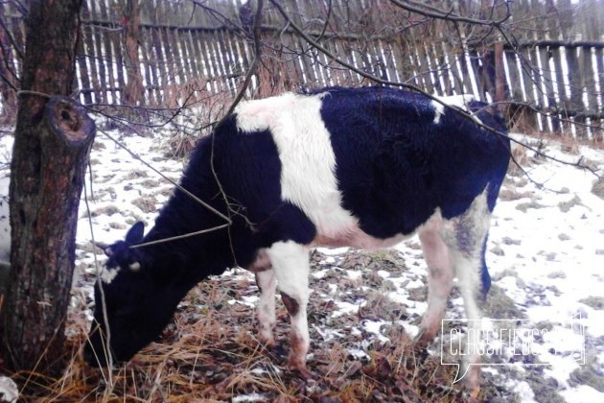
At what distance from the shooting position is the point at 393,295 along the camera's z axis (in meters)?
4.57

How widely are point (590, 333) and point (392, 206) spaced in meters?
1.94

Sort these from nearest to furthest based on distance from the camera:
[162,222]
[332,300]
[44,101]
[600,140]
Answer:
[44,101] < [162,222] < [332,300] < [600,140]

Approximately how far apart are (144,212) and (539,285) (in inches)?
153

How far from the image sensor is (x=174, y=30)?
960cm

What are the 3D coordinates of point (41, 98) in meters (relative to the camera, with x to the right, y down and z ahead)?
(-1.14, -0.45, 2.34)

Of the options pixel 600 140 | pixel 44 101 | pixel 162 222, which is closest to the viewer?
pixel 44 101

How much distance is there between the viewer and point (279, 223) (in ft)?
10.7

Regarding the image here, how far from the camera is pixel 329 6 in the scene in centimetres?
215

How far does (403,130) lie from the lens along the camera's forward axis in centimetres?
343

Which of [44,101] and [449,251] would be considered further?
[449,251]

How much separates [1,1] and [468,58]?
7.88 metres

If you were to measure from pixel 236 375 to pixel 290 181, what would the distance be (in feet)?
3.94

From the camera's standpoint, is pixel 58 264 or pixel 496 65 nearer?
pixel 58 264

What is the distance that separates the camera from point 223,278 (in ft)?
15.3

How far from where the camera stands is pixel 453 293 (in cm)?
468

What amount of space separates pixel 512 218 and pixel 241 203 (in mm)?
4004

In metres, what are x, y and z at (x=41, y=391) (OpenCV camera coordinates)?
(-1.28, 0.93, 2.62)

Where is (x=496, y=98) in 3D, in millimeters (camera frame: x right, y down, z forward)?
(3268, -1735, 8984)

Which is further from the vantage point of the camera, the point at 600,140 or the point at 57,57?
the point at 600,140

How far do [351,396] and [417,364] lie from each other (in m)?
0.73

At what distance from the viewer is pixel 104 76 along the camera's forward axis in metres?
8.73

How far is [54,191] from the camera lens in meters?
2.41
